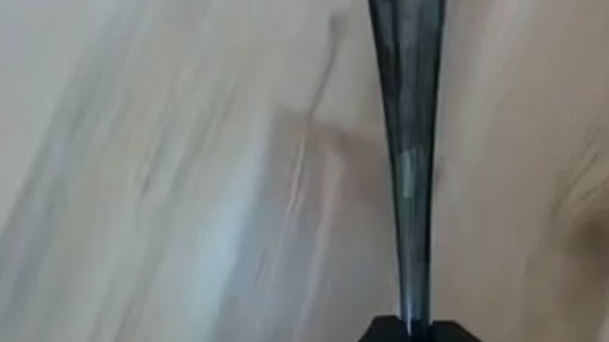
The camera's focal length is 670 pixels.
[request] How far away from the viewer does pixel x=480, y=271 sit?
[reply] 13.9 cm
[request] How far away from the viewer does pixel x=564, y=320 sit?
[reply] 13.4 cm
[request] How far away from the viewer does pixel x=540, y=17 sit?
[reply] 15.2 cm
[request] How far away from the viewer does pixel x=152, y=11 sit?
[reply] 16.3 cm
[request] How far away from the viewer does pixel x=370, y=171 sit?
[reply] 14.7 cm
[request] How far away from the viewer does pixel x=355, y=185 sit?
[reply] 14.7 cm
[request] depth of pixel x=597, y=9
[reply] 15.1 cm
